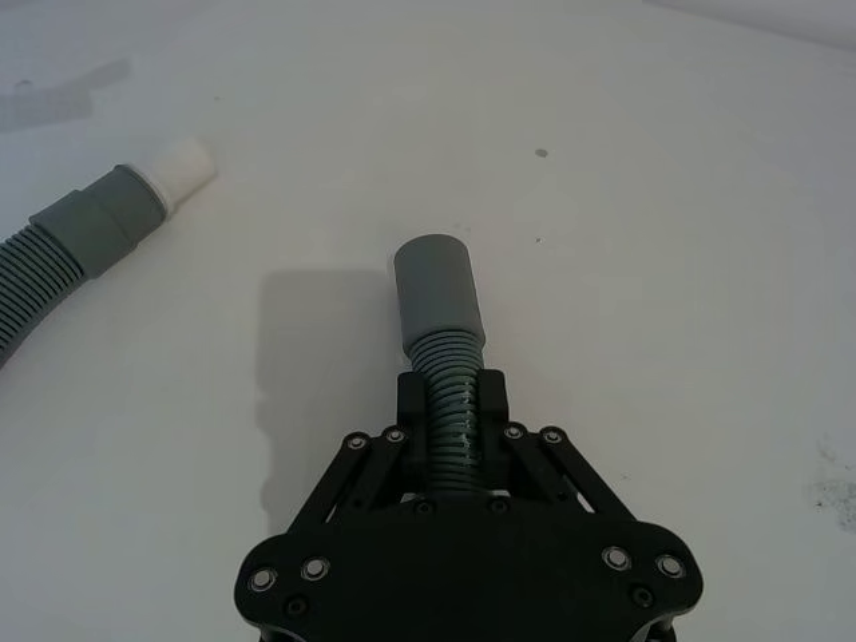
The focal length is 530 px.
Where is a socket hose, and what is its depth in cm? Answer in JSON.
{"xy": [438, 304], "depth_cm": 17.8}
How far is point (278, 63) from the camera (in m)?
0.28
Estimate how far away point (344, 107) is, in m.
0.27
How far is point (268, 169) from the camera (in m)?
0.24
